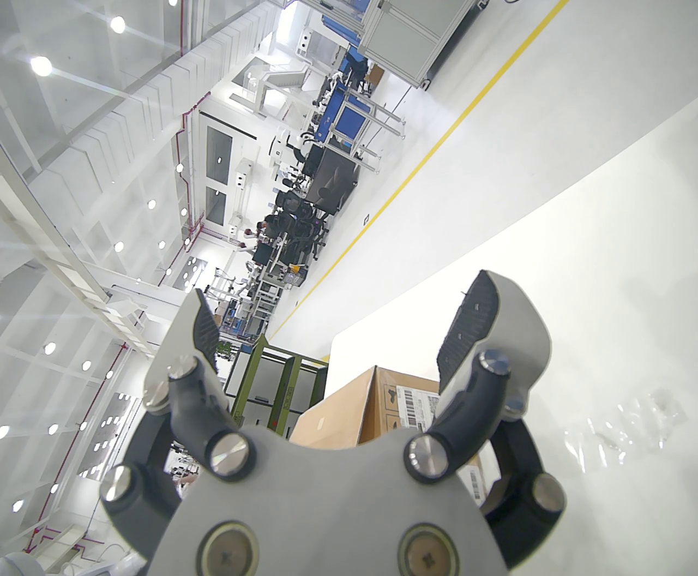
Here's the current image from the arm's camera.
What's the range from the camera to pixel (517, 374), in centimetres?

Around 7.0 cm.

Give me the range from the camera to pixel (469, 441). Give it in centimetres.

Around 5.8 cm.

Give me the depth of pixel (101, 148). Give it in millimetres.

Around 2910 mm.

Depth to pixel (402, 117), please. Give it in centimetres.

Around 329.5 cm.

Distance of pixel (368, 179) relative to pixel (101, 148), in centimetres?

Around 329.8 cm.

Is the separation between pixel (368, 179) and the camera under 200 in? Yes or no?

Yes.

